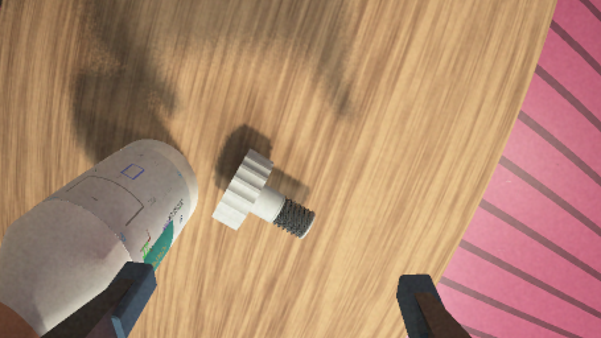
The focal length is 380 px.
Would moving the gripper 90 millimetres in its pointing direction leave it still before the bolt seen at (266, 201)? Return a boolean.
False
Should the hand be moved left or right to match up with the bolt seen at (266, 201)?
Left.
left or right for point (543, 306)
Right.
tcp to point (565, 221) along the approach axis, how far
About 98 millimetres.
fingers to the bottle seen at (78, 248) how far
About 63 millimetres.
